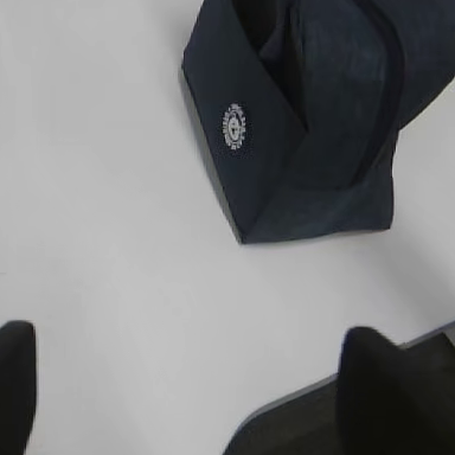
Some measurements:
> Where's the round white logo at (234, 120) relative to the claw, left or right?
Going by the photo, right.
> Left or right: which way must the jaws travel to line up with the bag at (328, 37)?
Going by the photo, right.
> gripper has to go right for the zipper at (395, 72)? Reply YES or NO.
YES
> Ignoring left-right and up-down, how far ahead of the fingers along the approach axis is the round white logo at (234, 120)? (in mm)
Still 324mm.
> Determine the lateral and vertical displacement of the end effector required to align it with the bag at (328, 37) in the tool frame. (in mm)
You'd move 82mm to the right and 38mm up.
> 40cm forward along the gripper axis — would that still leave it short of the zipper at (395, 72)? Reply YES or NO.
NO
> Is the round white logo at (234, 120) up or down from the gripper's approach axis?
Move down.
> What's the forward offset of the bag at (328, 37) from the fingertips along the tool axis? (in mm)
About 242mm, forward only.
